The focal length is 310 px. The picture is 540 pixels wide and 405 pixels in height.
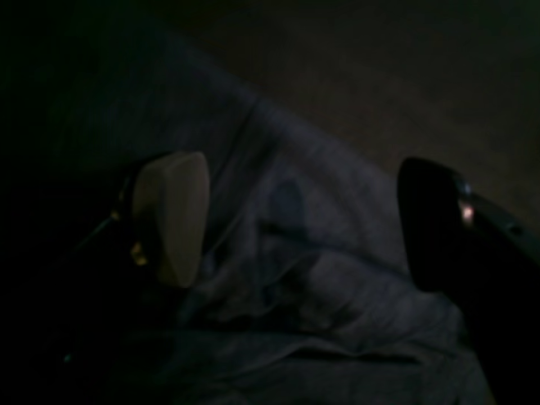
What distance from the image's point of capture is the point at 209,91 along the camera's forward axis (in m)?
0.159

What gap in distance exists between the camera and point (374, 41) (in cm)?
17.8

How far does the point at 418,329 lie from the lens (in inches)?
8.25

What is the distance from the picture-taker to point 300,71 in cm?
16.9

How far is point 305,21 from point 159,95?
3.44 inches

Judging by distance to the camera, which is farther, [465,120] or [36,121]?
[465,120]

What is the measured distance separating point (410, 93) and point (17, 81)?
0.202 m

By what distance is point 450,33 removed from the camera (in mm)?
190

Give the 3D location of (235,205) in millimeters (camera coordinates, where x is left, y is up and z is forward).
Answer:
(18, -1, 167)

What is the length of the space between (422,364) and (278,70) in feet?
0.735

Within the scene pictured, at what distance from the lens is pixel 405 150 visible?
0.190m

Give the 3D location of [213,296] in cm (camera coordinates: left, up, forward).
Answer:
(2.8, -4.8, 16.1)

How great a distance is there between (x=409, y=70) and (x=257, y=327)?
179 millimetres

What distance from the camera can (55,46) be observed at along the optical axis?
5.57 inches

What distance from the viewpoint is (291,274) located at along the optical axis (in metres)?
0.180

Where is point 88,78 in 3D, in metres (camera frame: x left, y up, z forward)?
(0.081, 0.056, 0.146)

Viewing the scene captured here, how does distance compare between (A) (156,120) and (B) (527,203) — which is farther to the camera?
(B) (527,203)

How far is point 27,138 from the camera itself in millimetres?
143

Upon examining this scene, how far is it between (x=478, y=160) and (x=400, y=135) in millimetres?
68

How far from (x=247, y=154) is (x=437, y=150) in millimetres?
128
